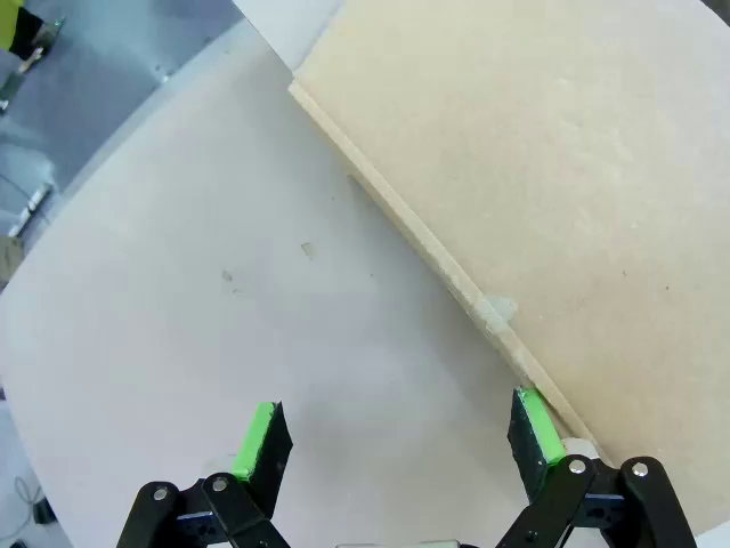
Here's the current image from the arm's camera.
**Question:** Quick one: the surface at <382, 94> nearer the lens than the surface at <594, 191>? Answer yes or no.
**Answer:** No.

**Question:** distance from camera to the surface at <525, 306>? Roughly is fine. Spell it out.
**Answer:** Twelve centimetres.

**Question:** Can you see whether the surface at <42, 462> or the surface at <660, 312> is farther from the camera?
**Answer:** The surface at <42, 462>.

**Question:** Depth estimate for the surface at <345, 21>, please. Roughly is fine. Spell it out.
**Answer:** Fourteen centimetres.

